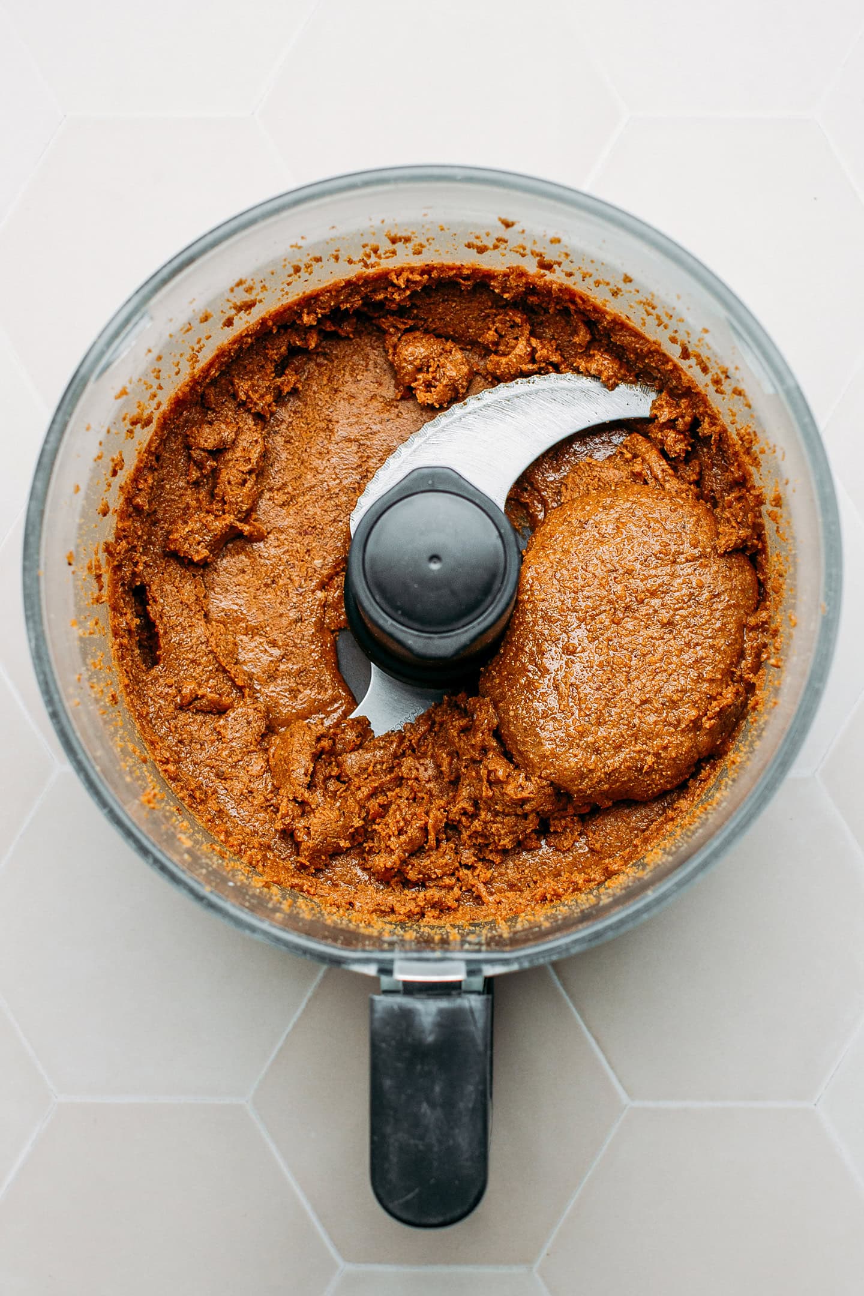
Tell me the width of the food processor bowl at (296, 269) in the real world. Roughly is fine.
8 inches

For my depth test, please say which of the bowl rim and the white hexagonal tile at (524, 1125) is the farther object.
The white hexagonal tile

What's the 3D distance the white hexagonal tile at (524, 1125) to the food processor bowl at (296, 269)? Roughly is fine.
10 inches

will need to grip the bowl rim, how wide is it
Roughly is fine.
8 inches

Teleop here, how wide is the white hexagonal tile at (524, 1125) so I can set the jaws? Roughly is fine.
4 inches

